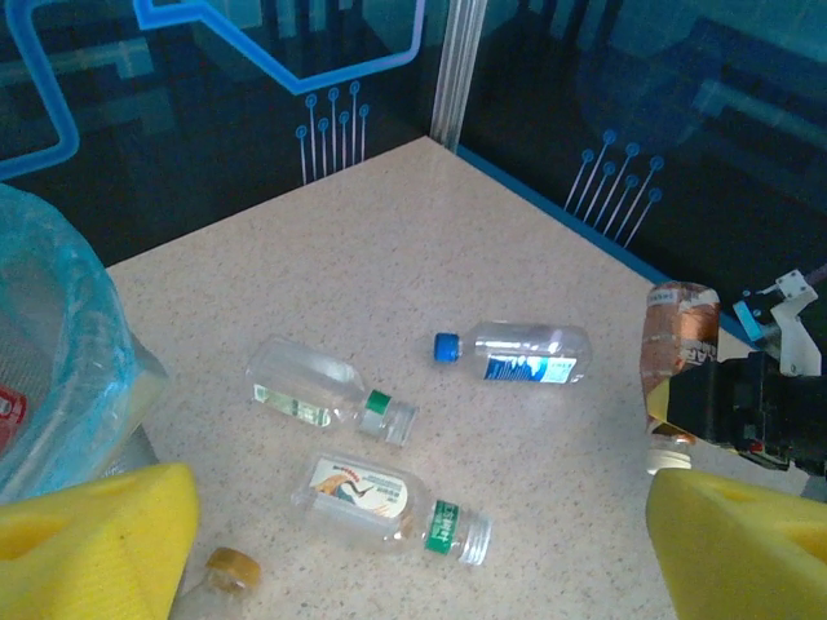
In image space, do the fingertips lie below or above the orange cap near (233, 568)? above
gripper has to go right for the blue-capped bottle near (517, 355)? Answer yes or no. yes
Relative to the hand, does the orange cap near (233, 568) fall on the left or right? left
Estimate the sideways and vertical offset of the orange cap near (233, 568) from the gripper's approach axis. left: 13.7 centimetres, down: 26.4 centimetres
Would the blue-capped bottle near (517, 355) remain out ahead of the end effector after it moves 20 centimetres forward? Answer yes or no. yes
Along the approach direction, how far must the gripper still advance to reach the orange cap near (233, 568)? 17.0 centimetres
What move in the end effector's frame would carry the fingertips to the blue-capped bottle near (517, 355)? right: 9.8 centimetres, down: 20.4 centimetres, forward: 37.2 centimetres
